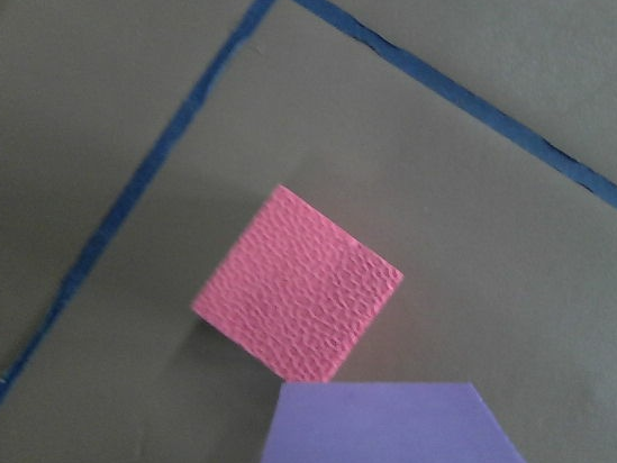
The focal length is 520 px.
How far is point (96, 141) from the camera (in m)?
0.274
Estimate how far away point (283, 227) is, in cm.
20.4
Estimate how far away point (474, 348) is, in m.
0.260
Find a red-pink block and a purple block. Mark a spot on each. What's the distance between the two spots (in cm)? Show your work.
Red-pink block: at (299, 299), depth: about 20.2 cm
Purple block: at (389, 451), depth: about 12.4 cm
Gap in the image plane: about 3.8 cm
Depth gap = 20.2 - 12.4 = 7.8 cm
Total distance = sqrt(gap in the image plane^2 + depth gap^2) = sqrt(3.8^2 + 7.8^2) = 8.7 cm
